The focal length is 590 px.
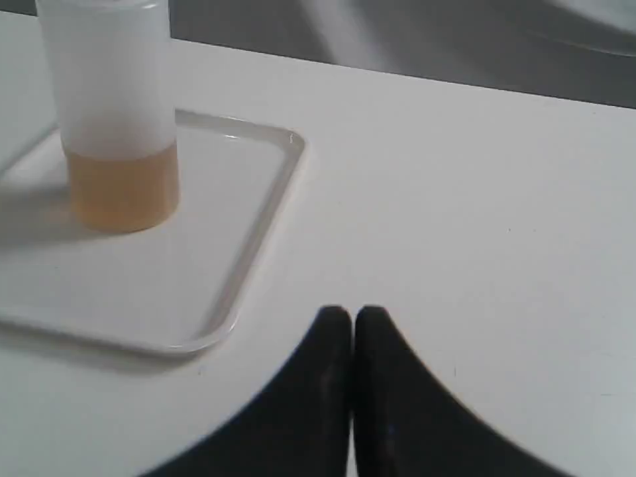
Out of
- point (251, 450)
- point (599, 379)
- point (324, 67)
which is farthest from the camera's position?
point (324, 67)

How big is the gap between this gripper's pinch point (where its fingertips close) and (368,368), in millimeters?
30

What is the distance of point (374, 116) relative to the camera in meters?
0.564

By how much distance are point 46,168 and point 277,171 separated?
0.164 metres

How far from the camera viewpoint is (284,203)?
1.398ft

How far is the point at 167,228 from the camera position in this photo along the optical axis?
0.394 metres

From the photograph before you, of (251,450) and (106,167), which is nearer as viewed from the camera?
(251,450)

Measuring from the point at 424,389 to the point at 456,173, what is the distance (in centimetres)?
43.0

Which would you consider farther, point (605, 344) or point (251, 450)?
point (605, 344)

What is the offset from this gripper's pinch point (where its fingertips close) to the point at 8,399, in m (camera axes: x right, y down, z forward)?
(-0.150, 0.050, 0.161)

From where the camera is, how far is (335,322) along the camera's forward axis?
0.109m

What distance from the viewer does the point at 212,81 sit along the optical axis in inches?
22.79

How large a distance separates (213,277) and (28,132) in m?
0.219

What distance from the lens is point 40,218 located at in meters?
0.387

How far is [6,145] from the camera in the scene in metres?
0.451

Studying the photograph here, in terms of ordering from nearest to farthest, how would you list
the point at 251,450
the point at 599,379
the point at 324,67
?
the point at 251,450 < the point at 599,379 < the point at 324,67

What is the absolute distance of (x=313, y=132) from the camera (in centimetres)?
52.5

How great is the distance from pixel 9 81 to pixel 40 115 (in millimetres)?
67

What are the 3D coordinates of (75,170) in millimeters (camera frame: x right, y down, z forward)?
(-147, -42, 370)

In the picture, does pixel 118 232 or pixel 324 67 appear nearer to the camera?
pixel 118 232

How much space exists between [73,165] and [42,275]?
0.227 feet

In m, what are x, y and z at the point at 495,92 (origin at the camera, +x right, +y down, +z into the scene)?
(0.197, -0.163, 0.649)

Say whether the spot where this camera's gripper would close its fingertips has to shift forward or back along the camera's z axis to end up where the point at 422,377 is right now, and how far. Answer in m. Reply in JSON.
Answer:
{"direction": "back", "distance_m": 0.033}

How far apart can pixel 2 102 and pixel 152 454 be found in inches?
14.10

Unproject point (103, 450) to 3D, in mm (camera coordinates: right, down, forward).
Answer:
(-94, 93, 269)

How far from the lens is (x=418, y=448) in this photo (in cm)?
6.7

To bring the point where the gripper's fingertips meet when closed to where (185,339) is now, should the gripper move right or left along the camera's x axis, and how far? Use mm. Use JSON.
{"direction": "left", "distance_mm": 79}
